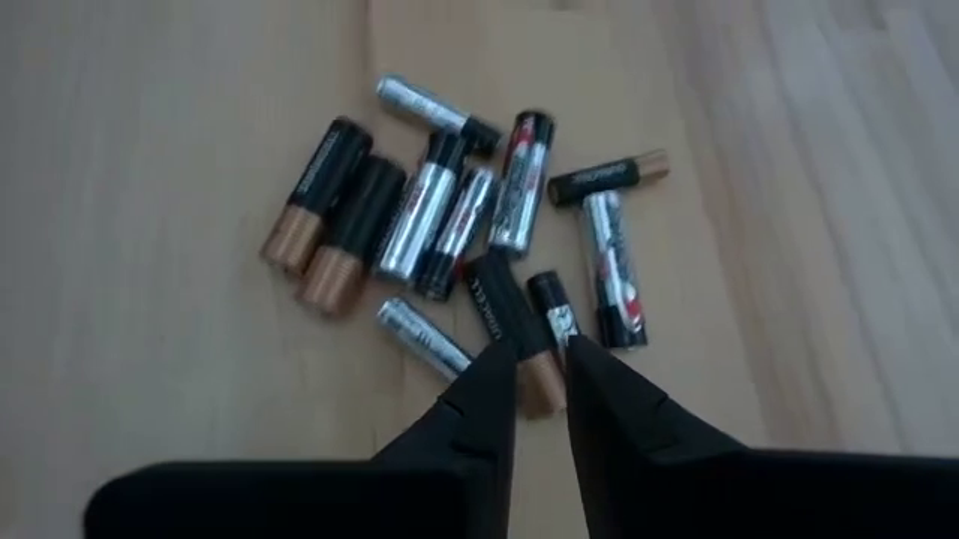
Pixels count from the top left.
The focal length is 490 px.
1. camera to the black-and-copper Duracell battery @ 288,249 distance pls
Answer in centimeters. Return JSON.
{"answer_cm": 13.3}
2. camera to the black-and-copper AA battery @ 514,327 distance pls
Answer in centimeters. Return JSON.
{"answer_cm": 13.7}
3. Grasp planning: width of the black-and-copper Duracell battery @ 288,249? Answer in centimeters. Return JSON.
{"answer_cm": 1.1}
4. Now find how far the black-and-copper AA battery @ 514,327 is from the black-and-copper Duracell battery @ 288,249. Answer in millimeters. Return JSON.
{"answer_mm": 66}
